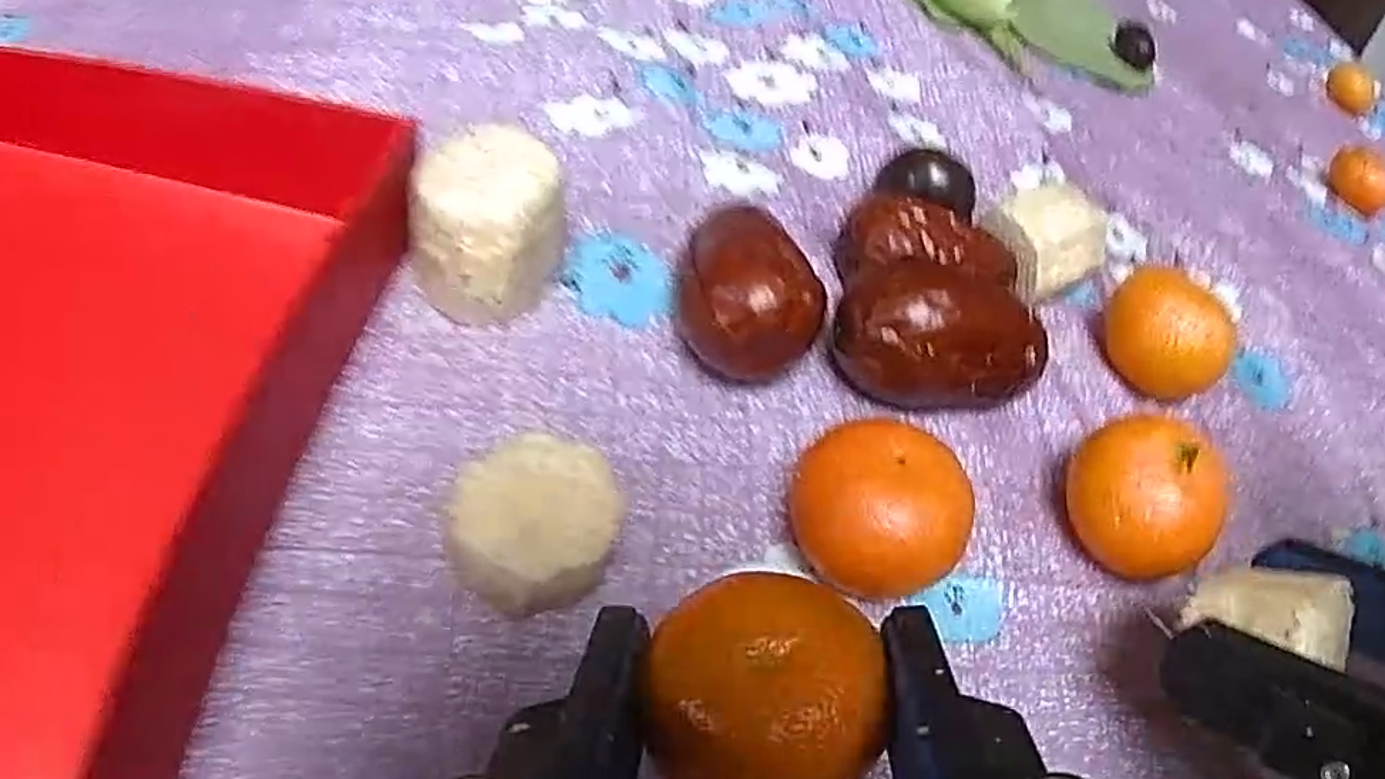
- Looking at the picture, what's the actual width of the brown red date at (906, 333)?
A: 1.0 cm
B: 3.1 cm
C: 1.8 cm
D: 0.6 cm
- B
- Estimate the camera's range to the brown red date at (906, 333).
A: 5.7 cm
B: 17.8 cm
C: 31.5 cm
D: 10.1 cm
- B
